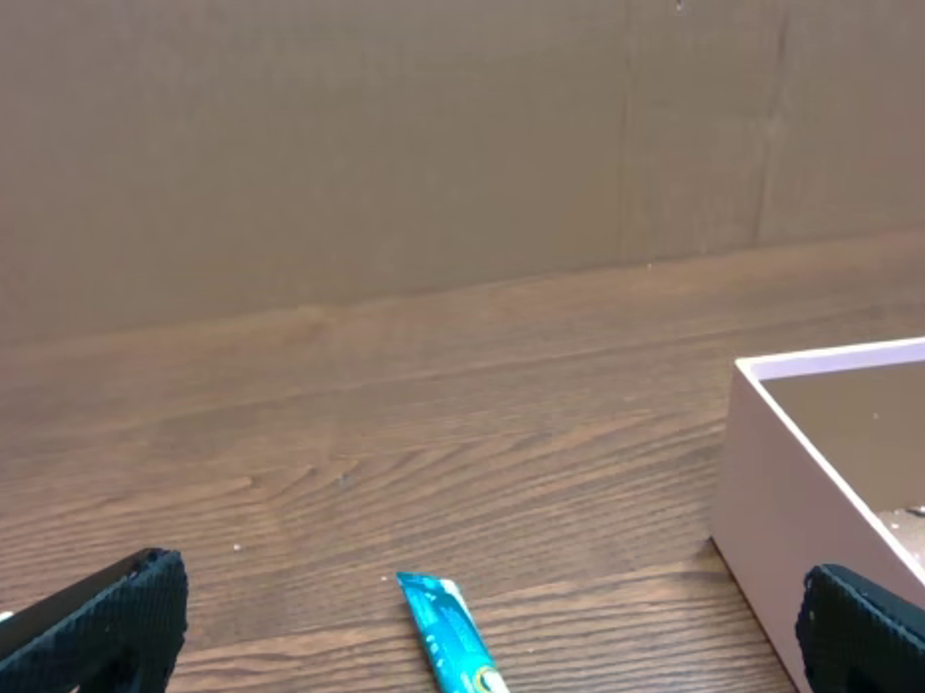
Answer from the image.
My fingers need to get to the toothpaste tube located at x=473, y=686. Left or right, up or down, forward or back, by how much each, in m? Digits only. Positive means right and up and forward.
[-0.006, -0.144, +0.092]
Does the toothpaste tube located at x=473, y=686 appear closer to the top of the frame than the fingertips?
no
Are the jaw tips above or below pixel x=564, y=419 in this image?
below
